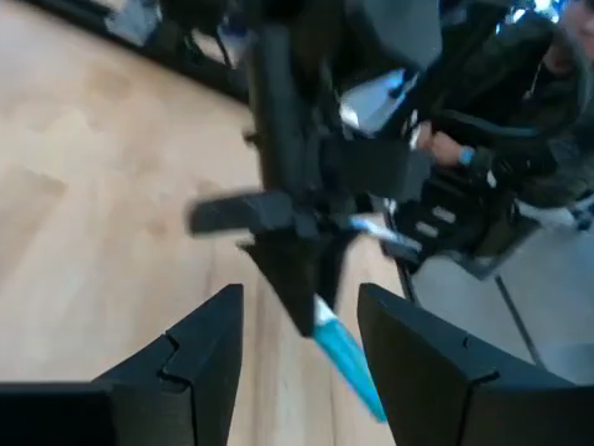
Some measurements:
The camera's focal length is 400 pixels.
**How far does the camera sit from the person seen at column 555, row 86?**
approximately 1102mm

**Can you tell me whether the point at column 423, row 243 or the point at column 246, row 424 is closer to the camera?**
the point at column 246, row 424

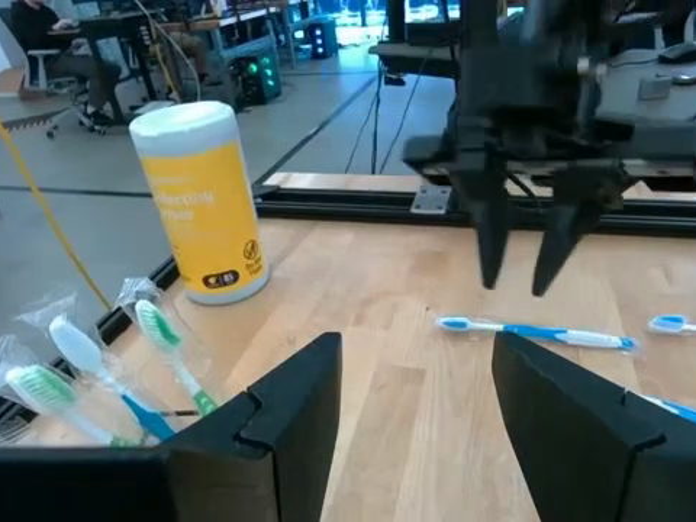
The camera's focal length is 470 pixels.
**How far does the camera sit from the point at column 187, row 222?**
approximately 507mm

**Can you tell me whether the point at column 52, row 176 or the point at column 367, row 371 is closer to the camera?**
the point at column 367, row 371

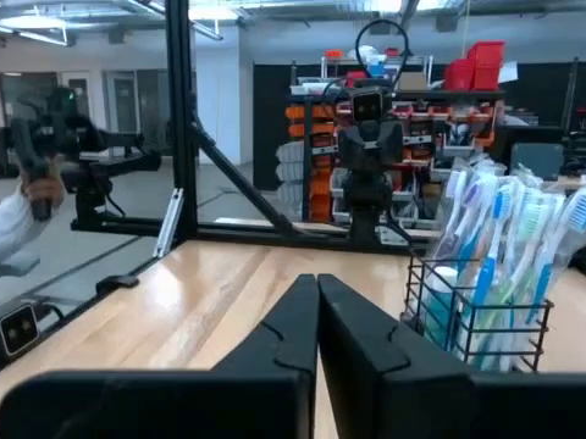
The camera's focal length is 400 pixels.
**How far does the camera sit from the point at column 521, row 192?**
approximately 334mm

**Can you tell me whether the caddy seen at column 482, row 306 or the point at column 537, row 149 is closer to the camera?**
the caddy seen at column 482, row 306

